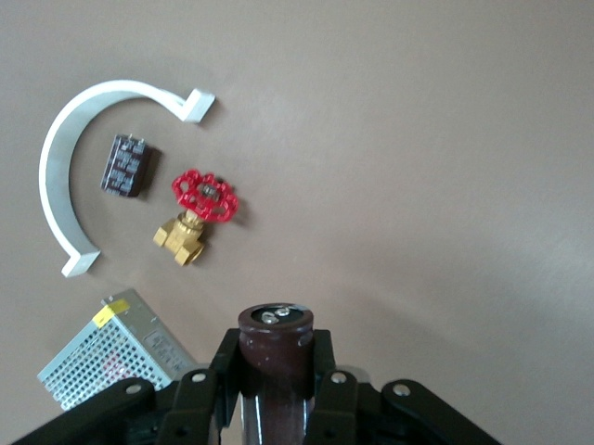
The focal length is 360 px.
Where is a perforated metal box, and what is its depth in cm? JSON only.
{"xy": [124, 343], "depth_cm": 28.8}
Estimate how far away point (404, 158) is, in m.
0.273
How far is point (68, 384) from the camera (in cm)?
30.4
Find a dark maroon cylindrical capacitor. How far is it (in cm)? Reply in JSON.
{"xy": [277, 329], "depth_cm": 13.5}
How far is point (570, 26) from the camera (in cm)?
24.6
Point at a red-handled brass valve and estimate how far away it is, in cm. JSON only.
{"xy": [209, 198], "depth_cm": 26.5}
